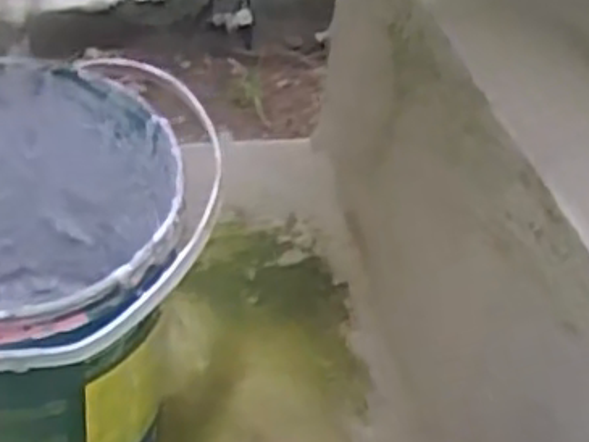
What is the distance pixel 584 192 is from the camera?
41.9cm

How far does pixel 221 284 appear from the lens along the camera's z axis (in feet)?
2.146

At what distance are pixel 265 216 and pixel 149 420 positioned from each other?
8.81 inches

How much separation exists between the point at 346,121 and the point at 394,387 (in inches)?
7.82

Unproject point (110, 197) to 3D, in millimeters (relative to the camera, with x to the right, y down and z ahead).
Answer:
(-106, -14, 532)

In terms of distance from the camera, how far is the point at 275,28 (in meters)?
1.752

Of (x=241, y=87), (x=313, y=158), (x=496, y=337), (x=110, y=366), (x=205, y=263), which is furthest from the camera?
(x=241, y=87)

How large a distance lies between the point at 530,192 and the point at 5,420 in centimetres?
25.9

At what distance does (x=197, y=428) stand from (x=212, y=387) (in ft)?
0.094

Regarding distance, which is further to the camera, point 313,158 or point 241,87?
point 241,87

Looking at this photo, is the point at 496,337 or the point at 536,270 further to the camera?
the point at 496,337

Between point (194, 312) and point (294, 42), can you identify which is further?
point (294, 42)

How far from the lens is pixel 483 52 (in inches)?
18.91

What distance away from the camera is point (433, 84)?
1.720 ft

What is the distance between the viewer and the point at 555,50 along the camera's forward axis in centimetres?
46.4

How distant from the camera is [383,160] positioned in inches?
24.66

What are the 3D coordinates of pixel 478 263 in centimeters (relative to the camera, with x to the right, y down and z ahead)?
(9.8, 2.2, 49.6)

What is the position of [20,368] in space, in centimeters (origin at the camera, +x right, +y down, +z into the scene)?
(-11.1, 5.9, 37.9)

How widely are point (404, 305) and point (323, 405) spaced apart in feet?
0.269

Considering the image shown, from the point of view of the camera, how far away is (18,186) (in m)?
0.539

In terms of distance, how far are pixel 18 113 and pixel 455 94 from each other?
0.238 metres

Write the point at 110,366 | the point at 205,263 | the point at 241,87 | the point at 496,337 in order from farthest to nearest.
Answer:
1. the point at 241,87
2. the point at 205,263
3. the point at 496,337
4. the point at 110,366

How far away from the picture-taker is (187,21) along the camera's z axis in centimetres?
175.7
